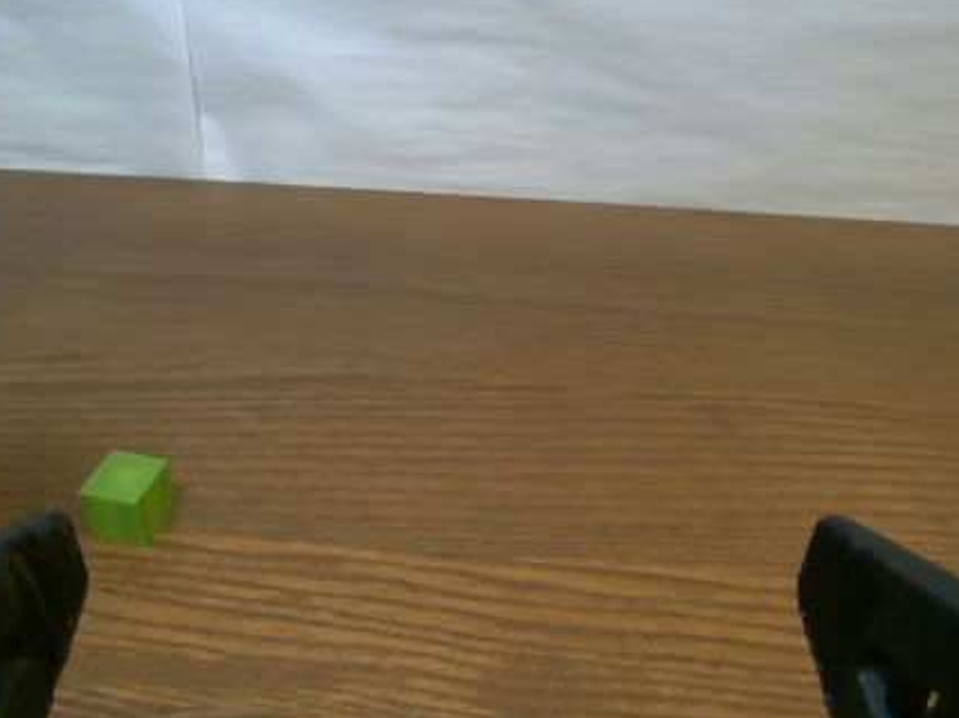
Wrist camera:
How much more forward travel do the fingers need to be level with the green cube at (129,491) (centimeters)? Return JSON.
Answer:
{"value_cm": 13.6}
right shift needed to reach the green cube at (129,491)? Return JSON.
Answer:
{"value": false}
